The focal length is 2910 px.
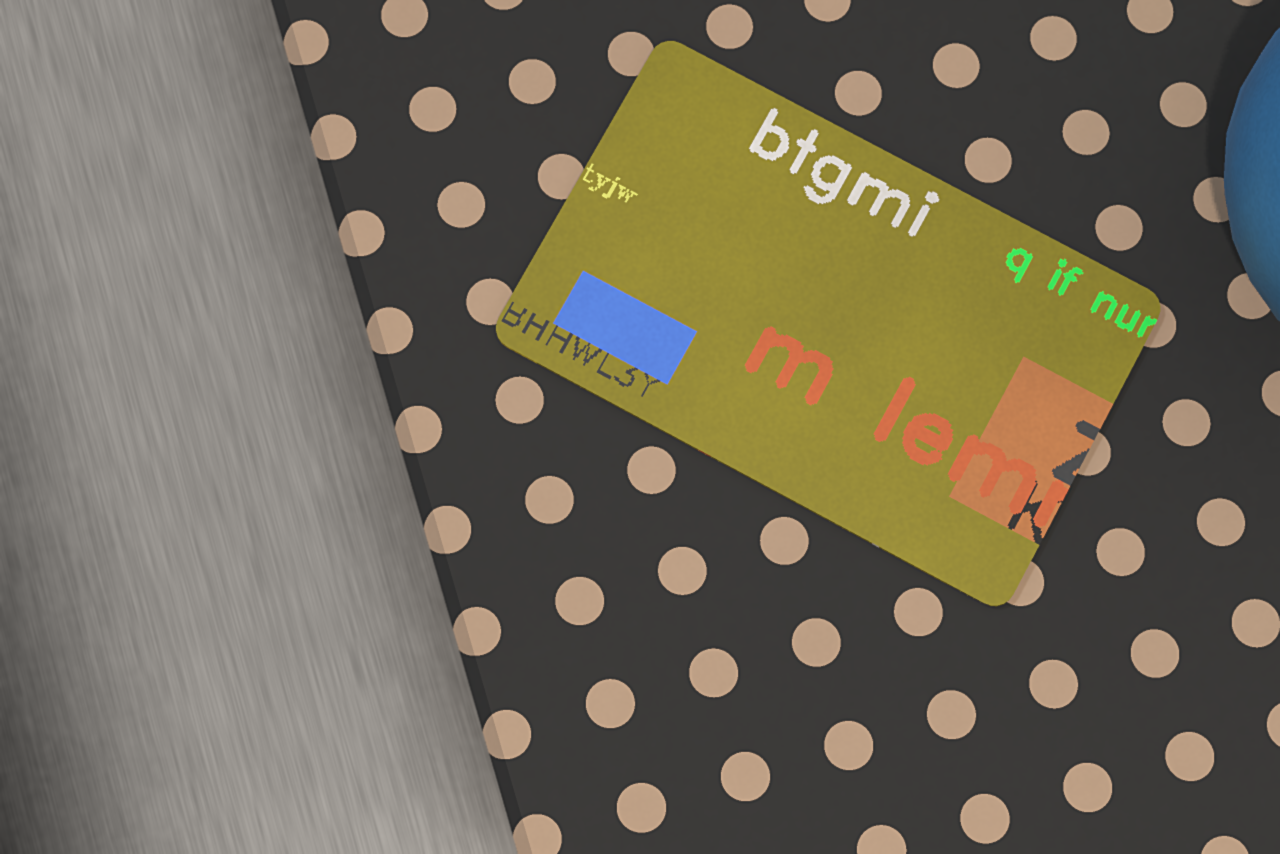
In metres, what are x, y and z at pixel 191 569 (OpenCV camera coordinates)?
(-0.186, 0.059, 1.205)

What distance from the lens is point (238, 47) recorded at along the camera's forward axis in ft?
4.113

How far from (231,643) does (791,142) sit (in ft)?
2.612

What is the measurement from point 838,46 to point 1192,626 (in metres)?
0.102

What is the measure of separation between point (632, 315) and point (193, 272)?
824 millimetres

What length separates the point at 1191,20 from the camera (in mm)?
444

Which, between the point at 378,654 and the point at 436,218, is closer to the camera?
the point at 436,218

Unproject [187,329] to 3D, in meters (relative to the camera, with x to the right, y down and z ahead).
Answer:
(-0.191, -0.041, 1.227)

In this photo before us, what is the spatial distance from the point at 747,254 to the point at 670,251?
12 millimetres

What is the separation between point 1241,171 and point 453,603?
0.128 meters

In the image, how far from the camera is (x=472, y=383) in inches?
16.92

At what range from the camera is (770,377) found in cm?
43.0

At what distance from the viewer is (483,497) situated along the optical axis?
426 mm

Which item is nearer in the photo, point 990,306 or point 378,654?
point 990,306

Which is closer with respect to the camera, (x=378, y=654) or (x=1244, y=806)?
(x=1244, y=806)

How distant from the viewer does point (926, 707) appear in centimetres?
42.1

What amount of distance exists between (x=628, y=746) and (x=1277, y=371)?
0.112m

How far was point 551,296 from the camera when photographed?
0.432m

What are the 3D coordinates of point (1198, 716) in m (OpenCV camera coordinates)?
(0.081, 0.042, 0.422)

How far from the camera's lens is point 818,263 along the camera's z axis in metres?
0.434

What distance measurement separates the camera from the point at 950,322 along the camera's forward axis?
43.2 centimetres
